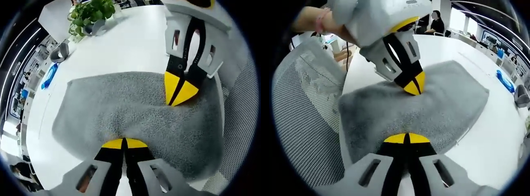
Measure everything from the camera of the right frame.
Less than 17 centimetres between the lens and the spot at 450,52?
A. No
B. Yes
A
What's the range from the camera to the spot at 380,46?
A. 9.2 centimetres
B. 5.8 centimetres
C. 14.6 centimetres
A
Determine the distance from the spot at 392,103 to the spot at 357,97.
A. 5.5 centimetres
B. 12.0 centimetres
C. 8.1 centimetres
C
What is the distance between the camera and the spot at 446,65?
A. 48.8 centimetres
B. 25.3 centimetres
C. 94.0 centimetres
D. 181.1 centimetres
B
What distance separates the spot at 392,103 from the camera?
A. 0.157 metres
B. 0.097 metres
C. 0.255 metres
A
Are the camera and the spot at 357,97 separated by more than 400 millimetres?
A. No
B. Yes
A
